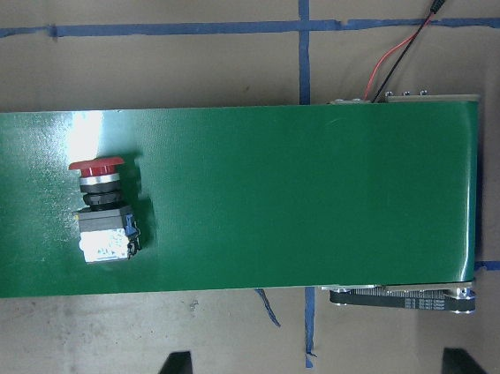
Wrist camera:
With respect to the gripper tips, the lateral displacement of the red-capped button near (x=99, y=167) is 6 in left.
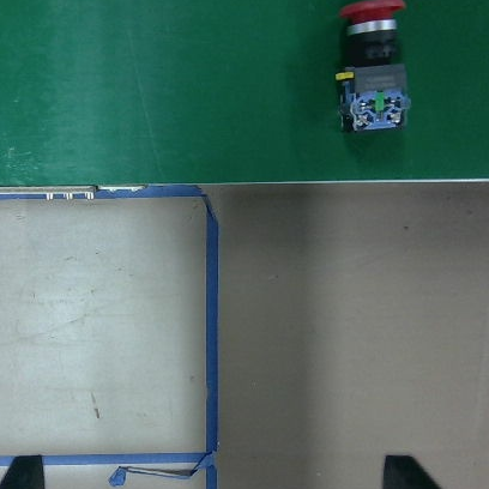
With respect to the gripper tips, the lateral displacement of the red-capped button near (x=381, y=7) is 4 in right.
